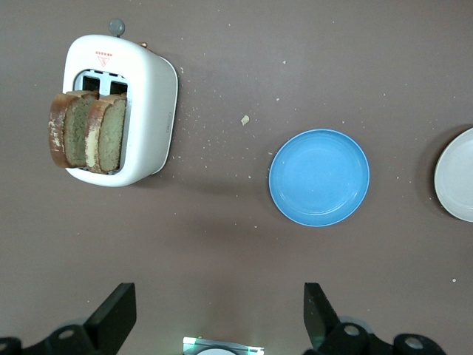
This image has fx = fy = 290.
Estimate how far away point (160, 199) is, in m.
0.617
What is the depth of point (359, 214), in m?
0.604
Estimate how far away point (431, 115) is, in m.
0.554
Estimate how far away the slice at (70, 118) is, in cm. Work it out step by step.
Actual size ≈ 10.2 cm
Edges: (62, 166), (76, 91)
Apparent size = √((76 - 62)² + (166 - 91)²) = 76 px
Depth = focal length × actual size / apparent size = 290 × 10.2 / 76 = 38.9 cm
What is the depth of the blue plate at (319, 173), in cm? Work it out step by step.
Actual size ≈ 19.8 cm
Edges: (269, 177), (369, 177)
Apparent size = 369 - 269 = 100 px
Depth = focal length × actual size / apparent size = 290 × 19.8 / 100 = 57.4 cm
